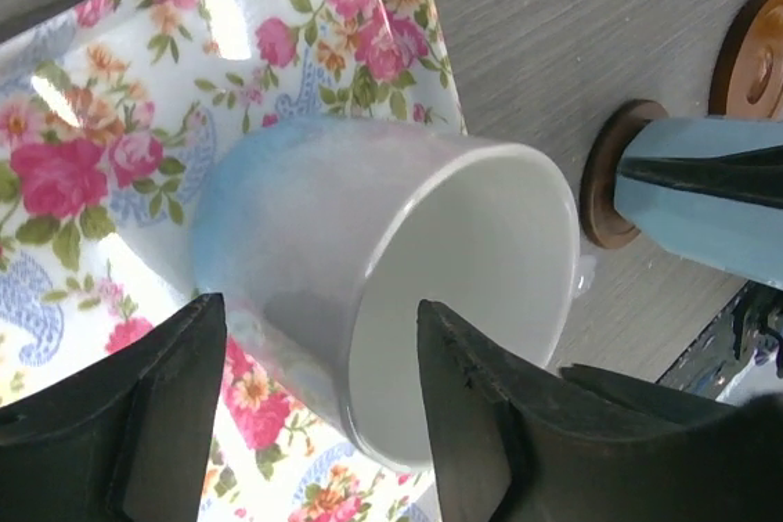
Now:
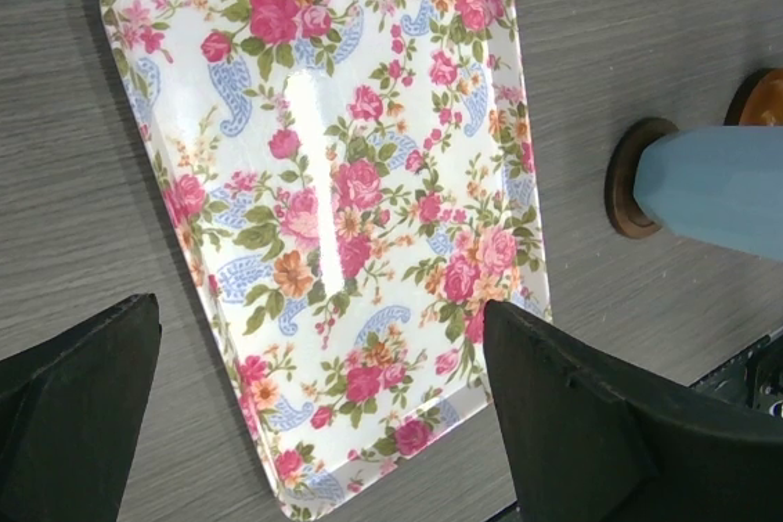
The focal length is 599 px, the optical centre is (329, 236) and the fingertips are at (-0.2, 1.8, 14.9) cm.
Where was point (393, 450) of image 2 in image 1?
out of view
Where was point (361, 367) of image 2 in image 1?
out of view
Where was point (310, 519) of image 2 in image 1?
out of view
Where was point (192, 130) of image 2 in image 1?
out of view
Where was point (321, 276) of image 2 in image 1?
[227, 462]
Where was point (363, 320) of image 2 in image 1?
[296, 478]
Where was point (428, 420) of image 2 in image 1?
out of view
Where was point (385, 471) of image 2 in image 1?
out of view
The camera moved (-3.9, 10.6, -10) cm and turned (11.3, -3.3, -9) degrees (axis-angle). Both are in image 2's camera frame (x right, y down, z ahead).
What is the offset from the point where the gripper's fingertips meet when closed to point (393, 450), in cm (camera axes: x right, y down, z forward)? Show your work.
In image 1: out of view, so can't triangulate
Depth by eye ≈ 35.9 cm
Right of the camera = (x - centre x) · depth / focal length = (393 - 329) · 35.9 / 599 = 3.8 cm
Down from the camera = (y - centre y) · depth / focal length = (450 - 236) · 35.9 / 599 = 12.8 cm
Offset = (right, down, depth) - fingertips = (3.8, 12.8, 35.9) - (-0.2, 1.8, 14.9) = (4.0, 11.0, 21.0) cm
Would closing now pinch that exact spot? no
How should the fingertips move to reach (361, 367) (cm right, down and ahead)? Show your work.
In image 1: out of view, so can't triangulate
Depth by eye ≈ 34.4 cm
Right of the camera = (x - centre x) · depth / focal length = (361 - 329) · 34.4 / 599 = 1.8 cm
Down from the camera = (y - centre y) · depth / focal length = (367 - 236) · 34.4 / 599 = 7.5 cm
Offset = (right, down, depth) - fingertips = (1.8, 7.5, 34.4) - (-0.2, 1.8, 14.9) = (2.0, 5.7, 19.5) cm
Would closing now pinch that exact spot? no
